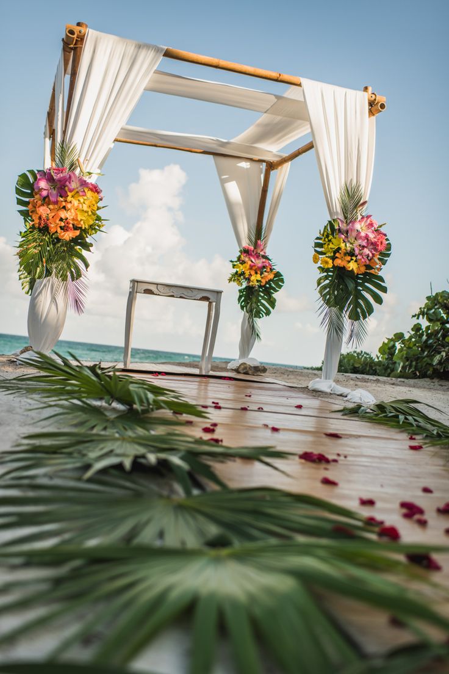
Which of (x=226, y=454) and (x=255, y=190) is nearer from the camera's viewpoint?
(x=226, y=454)

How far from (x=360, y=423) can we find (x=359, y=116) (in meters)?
3.35

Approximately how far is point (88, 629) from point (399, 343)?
7.45 m

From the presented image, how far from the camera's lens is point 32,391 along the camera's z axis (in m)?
2.09

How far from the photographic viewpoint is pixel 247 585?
0.63m

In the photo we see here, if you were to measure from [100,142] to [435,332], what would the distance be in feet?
15.9

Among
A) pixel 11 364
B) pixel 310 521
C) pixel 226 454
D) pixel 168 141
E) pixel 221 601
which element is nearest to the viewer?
pixel 221 601

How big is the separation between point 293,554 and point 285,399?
306 centimetres

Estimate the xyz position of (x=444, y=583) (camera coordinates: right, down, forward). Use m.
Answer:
(0.34, 0.39, 0.81)

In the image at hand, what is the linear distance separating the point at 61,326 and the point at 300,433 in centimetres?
266

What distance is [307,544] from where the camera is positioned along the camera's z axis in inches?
29.3

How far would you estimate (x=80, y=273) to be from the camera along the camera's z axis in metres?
4.22

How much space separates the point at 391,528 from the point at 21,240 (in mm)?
3925

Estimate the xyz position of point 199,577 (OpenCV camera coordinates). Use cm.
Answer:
(-3, 30, 65)

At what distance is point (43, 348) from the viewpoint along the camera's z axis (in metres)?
4.20

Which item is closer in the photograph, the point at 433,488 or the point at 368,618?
the point at 368,618

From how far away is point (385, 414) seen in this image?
9.18 feet

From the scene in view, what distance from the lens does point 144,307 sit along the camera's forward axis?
19.9 meters

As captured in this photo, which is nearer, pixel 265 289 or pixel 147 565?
pixel 147 565

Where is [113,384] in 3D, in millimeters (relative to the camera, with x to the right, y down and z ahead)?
(-410, 178, 1919)

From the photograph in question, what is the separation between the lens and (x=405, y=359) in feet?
23.7

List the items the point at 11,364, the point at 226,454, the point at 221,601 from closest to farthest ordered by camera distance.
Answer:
the point at 221,601 → the point at 226,454 → the point at 11,364

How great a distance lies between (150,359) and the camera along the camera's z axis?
872 inches
